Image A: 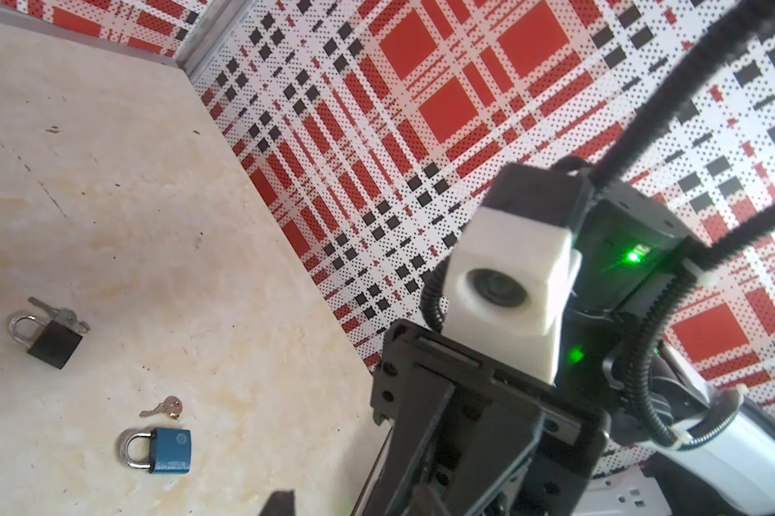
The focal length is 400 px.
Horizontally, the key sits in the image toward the left.
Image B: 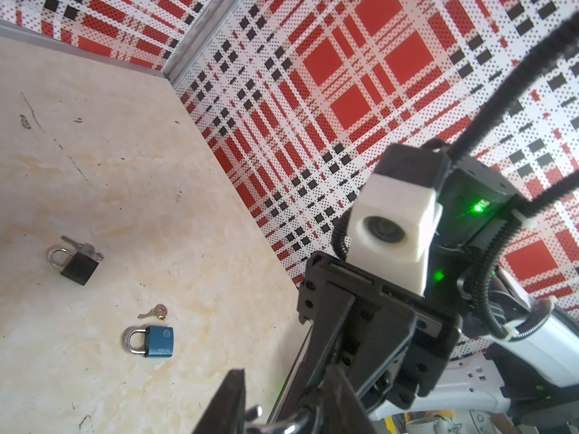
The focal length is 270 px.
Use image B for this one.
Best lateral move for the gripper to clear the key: right.
